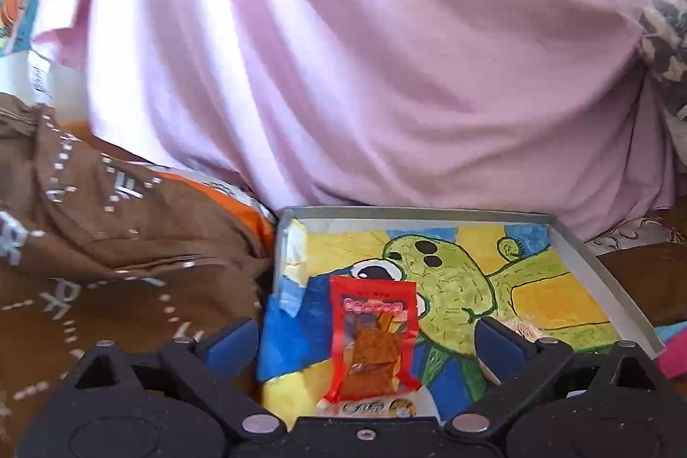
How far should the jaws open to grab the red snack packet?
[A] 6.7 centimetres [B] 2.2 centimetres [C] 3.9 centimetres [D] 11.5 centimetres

[A]

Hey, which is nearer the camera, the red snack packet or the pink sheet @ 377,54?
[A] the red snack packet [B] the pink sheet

[A]

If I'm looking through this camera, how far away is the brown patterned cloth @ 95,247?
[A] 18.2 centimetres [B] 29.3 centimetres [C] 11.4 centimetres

[A]

